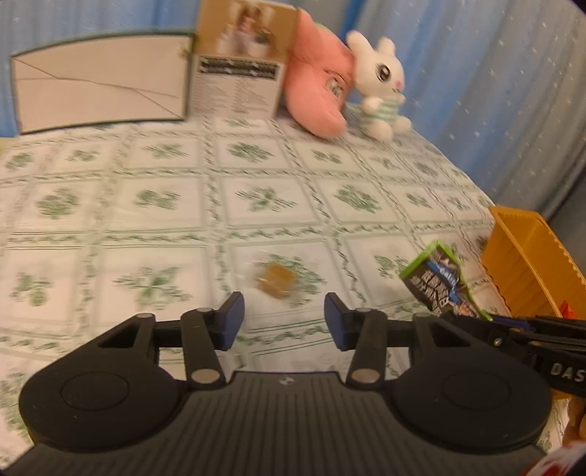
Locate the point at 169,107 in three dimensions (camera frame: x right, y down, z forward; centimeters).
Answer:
(-15.5, -16.5, 31.3)

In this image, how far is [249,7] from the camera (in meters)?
0.262

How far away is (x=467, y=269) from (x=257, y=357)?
0.824ft

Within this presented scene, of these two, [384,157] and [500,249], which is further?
[384,157]

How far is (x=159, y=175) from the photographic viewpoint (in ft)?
0.802

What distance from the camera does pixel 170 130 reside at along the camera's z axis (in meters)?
0.309

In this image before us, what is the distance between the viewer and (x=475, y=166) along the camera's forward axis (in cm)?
83.6

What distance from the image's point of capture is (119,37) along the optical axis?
0.223 m

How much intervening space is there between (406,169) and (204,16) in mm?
366

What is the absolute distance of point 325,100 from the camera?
1.190ft

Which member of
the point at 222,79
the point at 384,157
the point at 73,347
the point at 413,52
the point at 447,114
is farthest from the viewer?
the point at 447,114

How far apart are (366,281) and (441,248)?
68 mm

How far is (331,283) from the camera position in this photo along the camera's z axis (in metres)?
0.206

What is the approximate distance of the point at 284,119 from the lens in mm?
405

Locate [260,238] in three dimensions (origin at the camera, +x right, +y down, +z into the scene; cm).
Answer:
(-2.1, 0.6, 22.1)

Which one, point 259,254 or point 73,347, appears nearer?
point 73,347

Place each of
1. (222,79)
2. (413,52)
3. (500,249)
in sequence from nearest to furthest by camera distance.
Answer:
(500,249)
(222,79)
(413,52)

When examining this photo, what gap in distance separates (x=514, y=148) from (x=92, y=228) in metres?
1.241

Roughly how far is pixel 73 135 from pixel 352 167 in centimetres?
37.4

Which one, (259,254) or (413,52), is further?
(413,52)

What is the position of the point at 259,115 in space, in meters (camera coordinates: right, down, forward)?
(-0.040, -0.175, 0.383)

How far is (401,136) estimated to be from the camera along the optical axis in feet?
1.675

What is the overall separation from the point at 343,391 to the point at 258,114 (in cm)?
39.4
